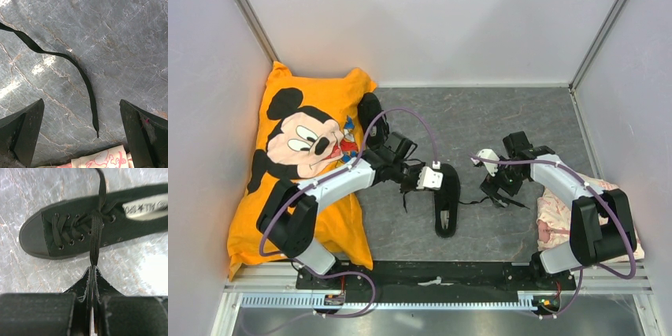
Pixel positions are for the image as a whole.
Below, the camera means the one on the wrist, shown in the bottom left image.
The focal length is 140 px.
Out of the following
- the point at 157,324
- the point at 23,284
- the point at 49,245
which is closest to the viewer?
the point at 157,324

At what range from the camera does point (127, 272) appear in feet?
0.71

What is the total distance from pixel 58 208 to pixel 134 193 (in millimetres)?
107

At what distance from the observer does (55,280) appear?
9.92 inches

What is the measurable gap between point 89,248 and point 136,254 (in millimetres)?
78

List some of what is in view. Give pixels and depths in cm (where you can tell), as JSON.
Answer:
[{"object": "shoe", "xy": [68, 227], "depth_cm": 19.2}, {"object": "flat black lace", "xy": [96, 236]}]

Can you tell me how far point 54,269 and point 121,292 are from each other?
0.12 m

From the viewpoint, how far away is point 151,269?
0.672 feet

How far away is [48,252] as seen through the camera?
203mm

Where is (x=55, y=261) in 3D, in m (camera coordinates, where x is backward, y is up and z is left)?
(-0.249, -0.017, 0.050)

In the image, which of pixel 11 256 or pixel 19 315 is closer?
pixel 19 315

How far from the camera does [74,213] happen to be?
0.20 m

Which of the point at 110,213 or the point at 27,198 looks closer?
the point at 110,213

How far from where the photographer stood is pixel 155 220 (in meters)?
0.14

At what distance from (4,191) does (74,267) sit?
0.20 meters

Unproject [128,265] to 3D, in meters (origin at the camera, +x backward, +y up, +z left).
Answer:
(-0.214, -0.022, -0.071)

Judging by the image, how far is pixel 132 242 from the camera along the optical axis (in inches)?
8.29

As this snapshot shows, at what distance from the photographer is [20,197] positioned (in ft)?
0.86
